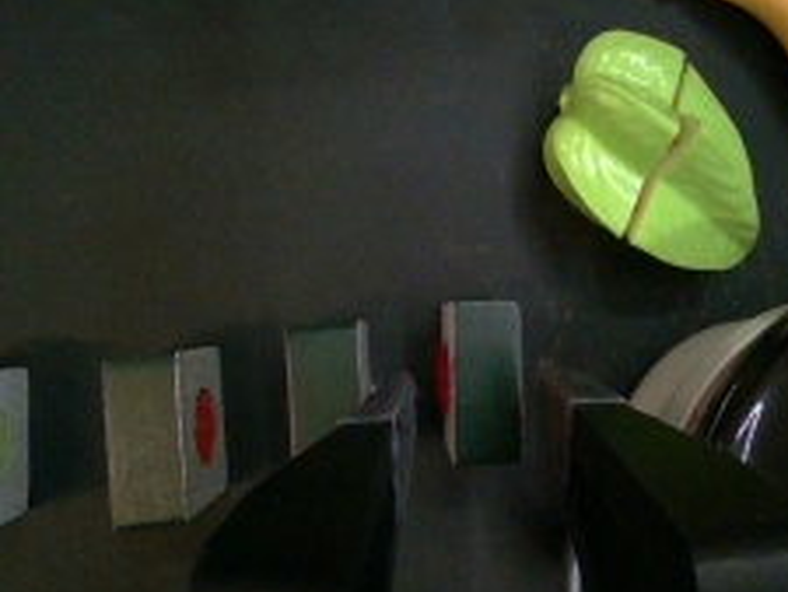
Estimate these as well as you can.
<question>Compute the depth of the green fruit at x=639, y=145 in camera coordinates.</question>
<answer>17.3 centimeters</answer>
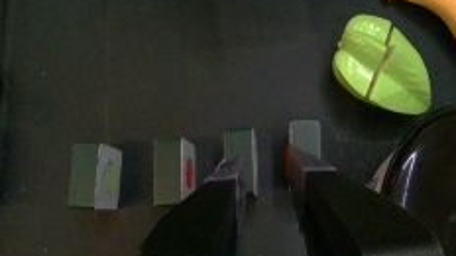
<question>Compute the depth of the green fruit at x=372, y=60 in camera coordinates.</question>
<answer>23.3 centimeters</answer>
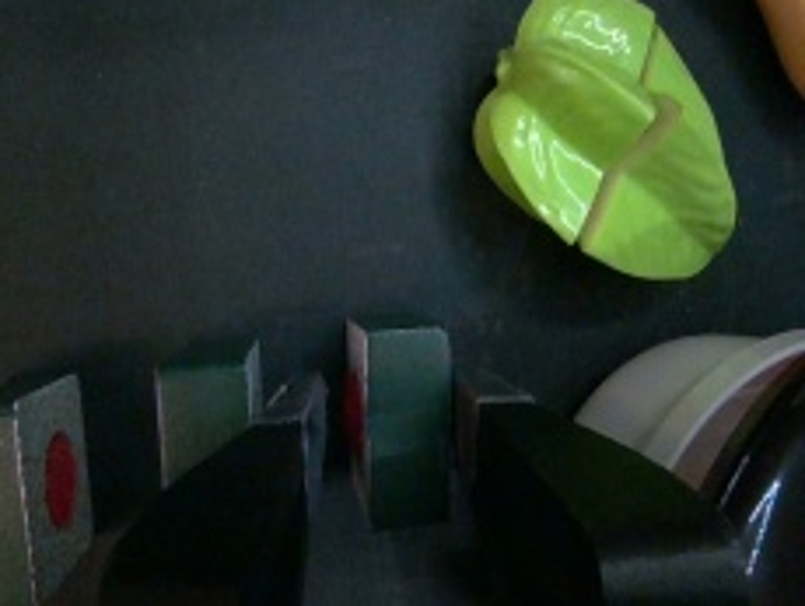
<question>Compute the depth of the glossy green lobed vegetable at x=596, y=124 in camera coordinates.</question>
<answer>13.6 centimeters</answer>
